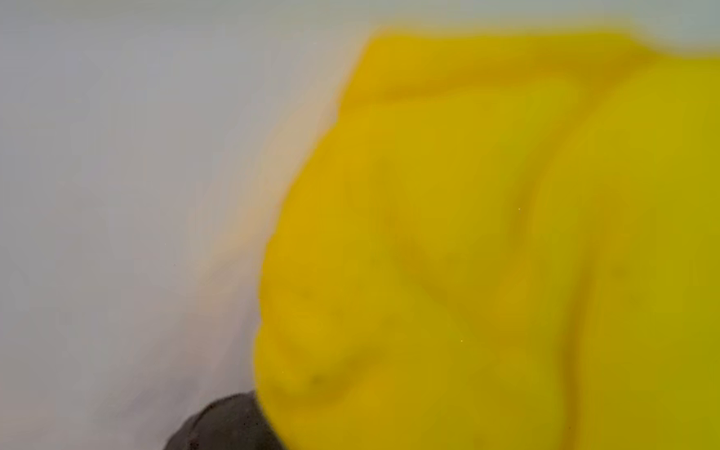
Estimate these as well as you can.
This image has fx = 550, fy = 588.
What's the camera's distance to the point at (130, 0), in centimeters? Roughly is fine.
15 centimeters

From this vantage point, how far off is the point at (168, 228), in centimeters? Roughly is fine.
15 centimeters

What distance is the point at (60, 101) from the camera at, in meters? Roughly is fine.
0.17 meters

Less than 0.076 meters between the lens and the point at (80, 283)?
no

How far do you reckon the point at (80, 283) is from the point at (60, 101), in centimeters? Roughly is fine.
5 centimeters

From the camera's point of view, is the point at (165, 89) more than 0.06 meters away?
yes

